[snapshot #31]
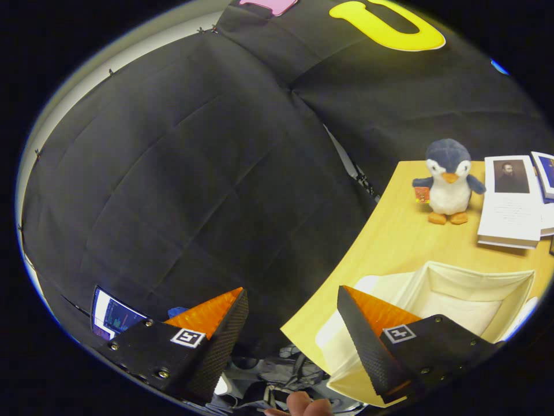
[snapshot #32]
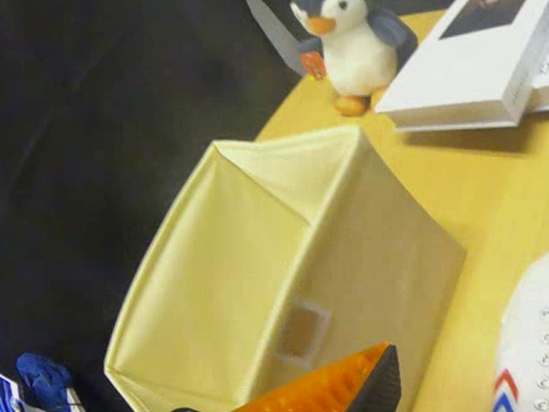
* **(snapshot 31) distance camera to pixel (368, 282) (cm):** 39.5
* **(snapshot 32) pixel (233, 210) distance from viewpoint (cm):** 42.4
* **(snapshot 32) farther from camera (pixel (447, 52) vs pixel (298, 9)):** pixel (298, 9)
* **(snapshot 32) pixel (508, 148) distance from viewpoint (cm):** 35.3
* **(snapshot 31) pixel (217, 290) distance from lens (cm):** 70.9
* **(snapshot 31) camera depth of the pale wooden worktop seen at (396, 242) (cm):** 42.3
